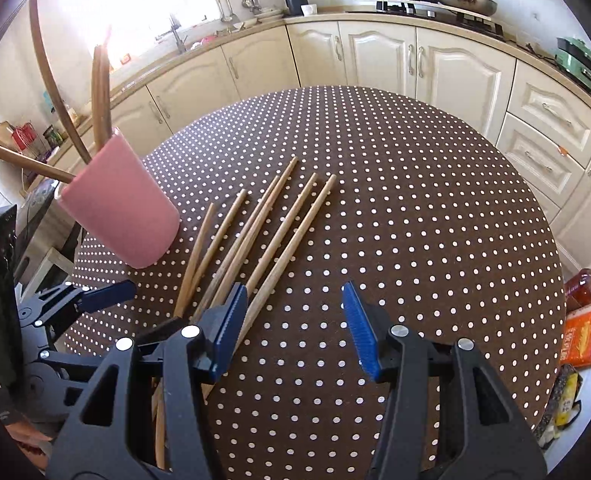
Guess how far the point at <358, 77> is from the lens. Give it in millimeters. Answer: 931 millimeters.
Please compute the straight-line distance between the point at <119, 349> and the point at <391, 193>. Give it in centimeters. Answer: Roughly 20.0 centimeters.
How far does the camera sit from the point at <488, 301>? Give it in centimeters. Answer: About 11.3 centimeters from the camera.
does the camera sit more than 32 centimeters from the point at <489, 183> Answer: no
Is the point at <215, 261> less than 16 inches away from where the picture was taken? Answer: yes
